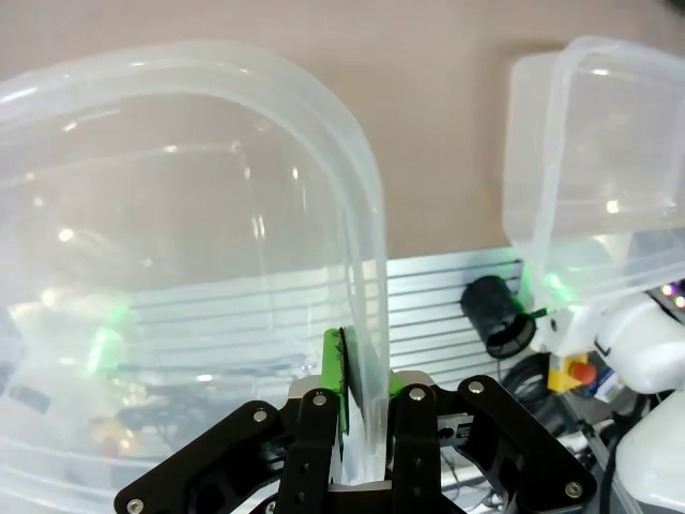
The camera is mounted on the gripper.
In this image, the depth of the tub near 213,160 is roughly 26.3cm.
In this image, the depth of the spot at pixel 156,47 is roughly 23.0cm.
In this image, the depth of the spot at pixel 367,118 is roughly 28.6cm.
